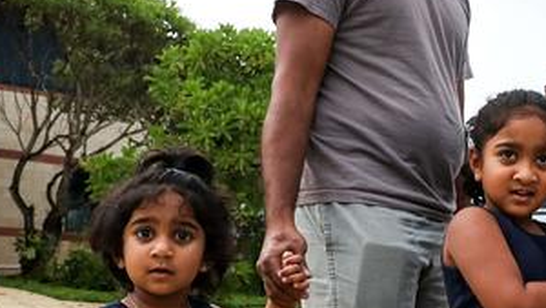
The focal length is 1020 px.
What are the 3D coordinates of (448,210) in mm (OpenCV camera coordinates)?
(425, 137, 2449)

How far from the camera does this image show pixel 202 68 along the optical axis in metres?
11.8

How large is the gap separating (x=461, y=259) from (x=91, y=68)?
1421 centimetres

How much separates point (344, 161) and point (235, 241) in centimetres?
38

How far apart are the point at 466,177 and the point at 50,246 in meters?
14.3

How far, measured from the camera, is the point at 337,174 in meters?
2.32

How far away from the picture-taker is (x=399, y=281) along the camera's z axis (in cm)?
227

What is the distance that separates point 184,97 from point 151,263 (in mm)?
9030

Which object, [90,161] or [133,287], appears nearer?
[133,287]

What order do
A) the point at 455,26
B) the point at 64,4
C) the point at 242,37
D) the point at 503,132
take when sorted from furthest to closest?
1. the point at 64,4
2. the point at 242,37
3. the point at 455,26
4. the point at 503,132

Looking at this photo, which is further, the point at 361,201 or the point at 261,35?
the point at 261,35

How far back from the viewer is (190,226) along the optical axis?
2353mm

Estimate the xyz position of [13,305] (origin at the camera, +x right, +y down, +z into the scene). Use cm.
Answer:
(-249, 146, 1026)

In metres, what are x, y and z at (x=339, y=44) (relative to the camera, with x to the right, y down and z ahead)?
(0.16, -0.26, 2.40)

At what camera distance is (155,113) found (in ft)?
51.4

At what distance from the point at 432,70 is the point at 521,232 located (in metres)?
0.53

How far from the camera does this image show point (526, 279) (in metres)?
2.01

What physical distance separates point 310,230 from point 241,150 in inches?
335

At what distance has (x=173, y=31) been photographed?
1657 cm

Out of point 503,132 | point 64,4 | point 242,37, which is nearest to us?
point 503,132

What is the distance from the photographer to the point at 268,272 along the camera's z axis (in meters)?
2.14

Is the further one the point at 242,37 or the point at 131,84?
the point at 131,84

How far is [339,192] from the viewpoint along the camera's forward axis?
7.56 feet
